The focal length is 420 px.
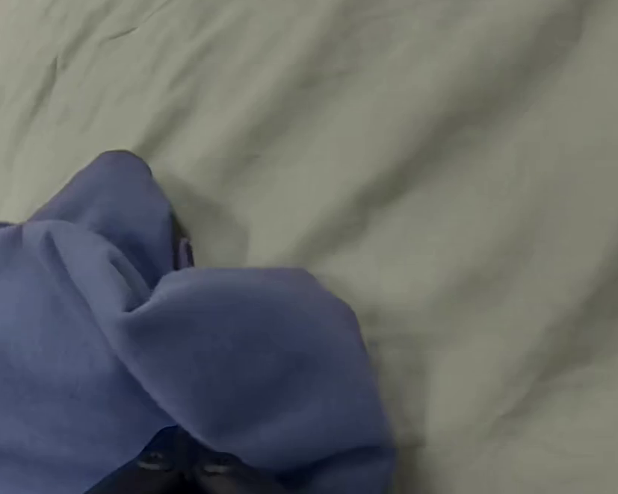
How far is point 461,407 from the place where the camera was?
0.282 ft

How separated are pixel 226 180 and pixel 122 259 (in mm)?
43

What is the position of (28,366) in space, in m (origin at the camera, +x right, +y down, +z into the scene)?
(-0.079, 0.035, 0.100)

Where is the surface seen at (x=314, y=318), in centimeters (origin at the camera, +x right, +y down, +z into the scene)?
(0.2, 1.5, 9.2)

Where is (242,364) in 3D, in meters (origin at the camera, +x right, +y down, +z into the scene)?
(-0.014, 0.025, 0.088)

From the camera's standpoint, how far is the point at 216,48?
0.16 metres

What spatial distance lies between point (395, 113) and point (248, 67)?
63 mm

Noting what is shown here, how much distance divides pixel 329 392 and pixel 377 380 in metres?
0.01

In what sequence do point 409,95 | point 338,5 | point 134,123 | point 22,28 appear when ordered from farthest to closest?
point 22,28 → point 134,123 → point 338,5 → point 409,95

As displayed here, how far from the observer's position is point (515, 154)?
0.317 feet

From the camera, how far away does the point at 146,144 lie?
0.16m

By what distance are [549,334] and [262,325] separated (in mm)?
62

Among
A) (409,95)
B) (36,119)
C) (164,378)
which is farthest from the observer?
(36,119)

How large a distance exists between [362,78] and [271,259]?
0.06m

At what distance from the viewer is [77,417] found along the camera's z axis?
0.322ft

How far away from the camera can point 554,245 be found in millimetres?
87

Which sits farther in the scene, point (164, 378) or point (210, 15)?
point (210, 15)

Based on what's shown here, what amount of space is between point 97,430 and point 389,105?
12.0 cm

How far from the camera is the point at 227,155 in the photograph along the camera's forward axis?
13.7 centimetres

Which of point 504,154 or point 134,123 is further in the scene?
point 134,123

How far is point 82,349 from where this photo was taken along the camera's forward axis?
0.328 feet

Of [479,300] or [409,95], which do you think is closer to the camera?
[479,300]

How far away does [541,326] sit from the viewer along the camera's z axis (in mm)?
84
